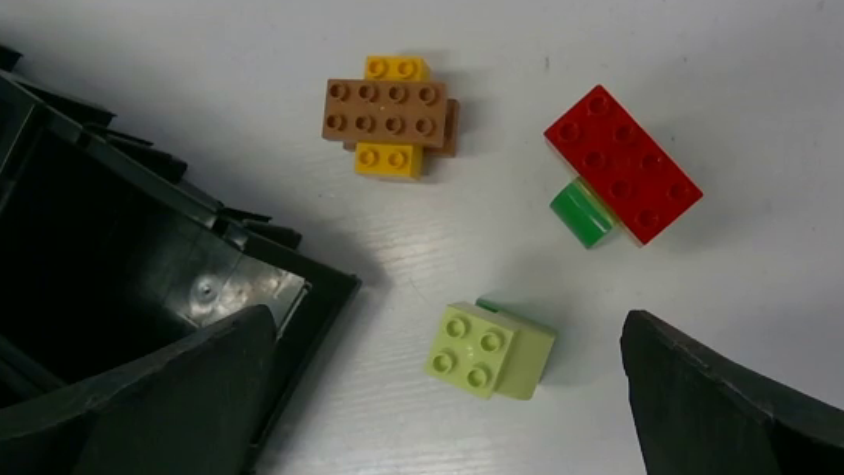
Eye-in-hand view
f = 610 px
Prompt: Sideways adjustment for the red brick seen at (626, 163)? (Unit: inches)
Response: right 2.7 in

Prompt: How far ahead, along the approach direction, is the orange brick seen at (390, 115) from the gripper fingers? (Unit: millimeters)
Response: about 168 mm

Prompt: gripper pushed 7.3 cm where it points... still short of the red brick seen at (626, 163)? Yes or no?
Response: yes

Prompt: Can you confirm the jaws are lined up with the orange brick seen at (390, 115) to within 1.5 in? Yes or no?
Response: no

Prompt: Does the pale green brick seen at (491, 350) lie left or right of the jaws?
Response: right

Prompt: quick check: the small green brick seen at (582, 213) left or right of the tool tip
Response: right

